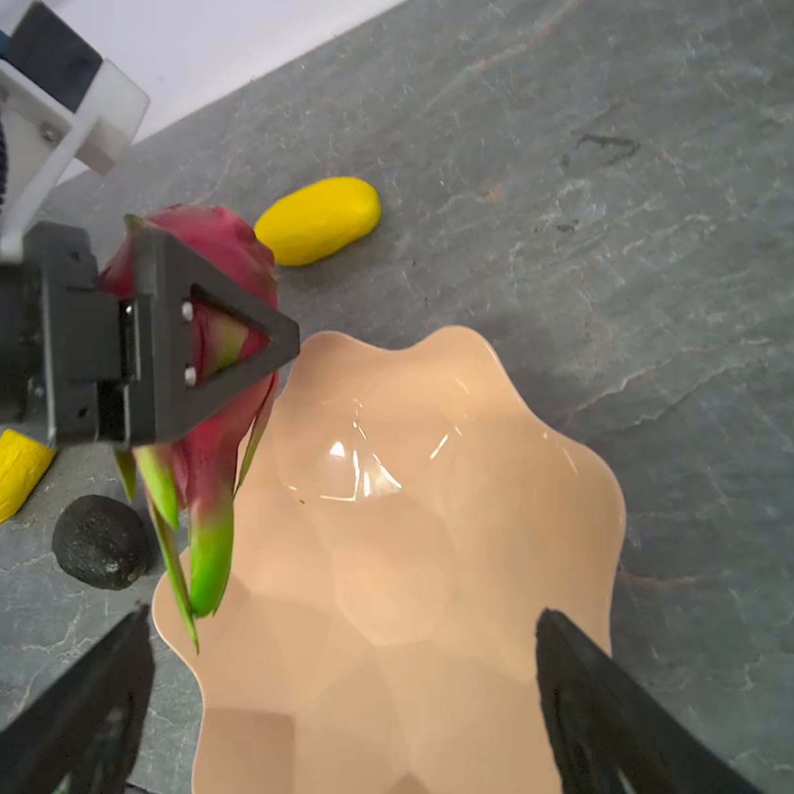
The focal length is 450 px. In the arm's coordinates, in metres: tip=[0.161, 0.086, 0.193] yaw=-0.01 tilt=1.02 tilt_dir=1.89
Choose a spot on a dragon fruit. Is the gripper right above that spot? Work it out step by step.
Dragon fruit: at (213, 441)
Going straight down, the gripper lands at: (490, 628)
Error right in the image ≈ -0.084 m
Error up in the image ≈ 0.069 m
Image right, in the arm's axes = (cos(yaw), sin(yaw)) = (cos(-0.01), sin(-0.01)) = (1.000, -0.010)
Image up, in the arm's axes = (-sin(yaw), cos(yaw)) = (0.010, 1.000)
Move = error right * image right + error up * image up = -0.084 * (1.000, -0.010) + 0.069 * (0.010, 1.000) = (-0.083, 0.070) m
New position = tip + move = (0.161, 0.086) + (-0.083, 0.070) = (0.078, 0.156) m
Distance to move = sqrt((-0.083)^2 + 0.070^2) = 0.109 m
Lined up (within 0.02 m)? 0.109 >= 0.02, so no
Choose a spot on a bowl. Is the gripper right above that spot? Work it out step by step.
Bowl: at (423, 550)
Going straight down, the gripper lands at: (490, 628)
Error right in the image ≈ -0.035 m
Error up in the image ≈ 0.039 m
Image right, in the arm's axes = (cos(yaw), sin(yaw)) = (cos(-0.01), sin(-0.01)) = (1.000, -0.010)
Image up, in the arm's axes = (-sin(yaw), cos(yaw)) = (0.010, 1.000)
Move = error right * image right + error up * image up = -0.035 * (1.000, -0.010) + 0.039 * (0.010, 1.000) = (-0.035, 0.039) m
New position = tip + move = (0.161, 0.086) + (-0.035, 0.039) = (0.126, 0.125) m
Distance to move = sqrt((-0.035)^2 + 0.039^2) = 0.052 m
Lined up (within 0.02 m)? 0.052 >= 0.02, so no
